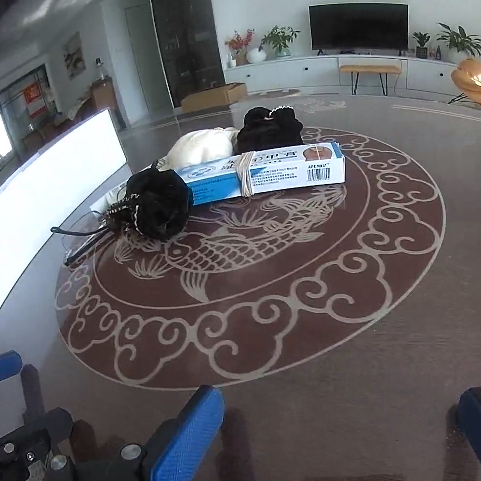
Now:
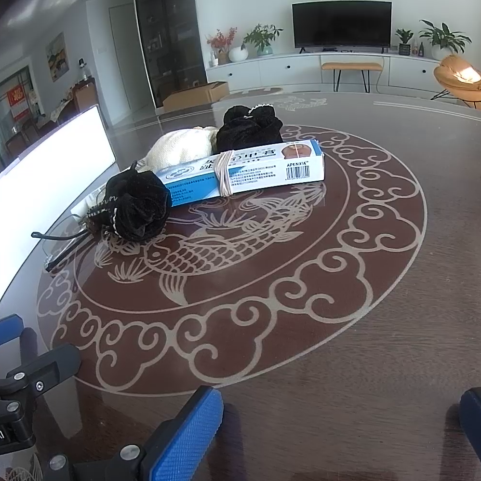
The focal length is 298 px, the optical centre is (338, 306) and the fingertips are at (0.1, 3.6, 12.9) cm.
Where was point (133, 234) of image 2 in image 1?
[154, 231]
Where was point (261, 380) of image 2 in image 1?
[280, 377]
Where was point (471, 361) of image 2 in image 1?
out of view
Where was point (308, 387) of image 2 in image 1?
[326, 385]
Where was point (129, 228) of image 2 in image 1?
[151, 225]
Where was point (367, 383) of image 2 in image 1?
[385, 382]
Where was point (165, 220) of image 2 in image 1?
[186, 218]
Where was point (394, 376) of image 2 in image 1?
[411, 376]
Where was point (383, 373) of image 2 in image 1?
[400, 372]
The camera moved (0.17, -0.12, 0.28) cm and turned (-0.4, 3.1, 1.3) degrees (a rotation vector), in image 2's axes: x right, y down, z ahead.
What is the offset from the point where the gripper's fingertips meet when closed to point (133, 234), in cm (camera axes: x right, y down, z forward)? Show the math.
Match in image 1: (154, 231)
Lens distortion: too large to triangulate
Estimated depth ~ 16.5 cm
Right of the camera ~ -14.2 cm
Down from the camera ~ -5.0 cm
Offset = (right, down, depth) - fingertips = (-14.2, -5.0, 16.5) - (0.1, 3.6, 12.9) = (-14.3, -8.6, 3.6) cm
Between the fingers? no
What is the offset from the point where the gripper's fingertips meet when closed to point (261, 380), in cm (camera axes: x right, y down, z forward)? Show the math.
Match in image 1: (280, 377)
Lens distortion: small
With the camera's turn undone = (280, 377) rotated by (0.4, -3.1, -1.3) degrees = (265, 377)
Shift in x = 265 - 261 = 4 px, too small to triangulate
Estimated depth ~ 12.4 cm
Right of the camera ~ -3.3 cm
Down from the camera ~ 3.2 cm
Offset = (right, down, depth) - fingertips = (-3.3, 3.2, 12.4) - (0.1, 3.6, 12.9) = (-3.4, -0.4, -0.5) cm
Between the fingers? maybe
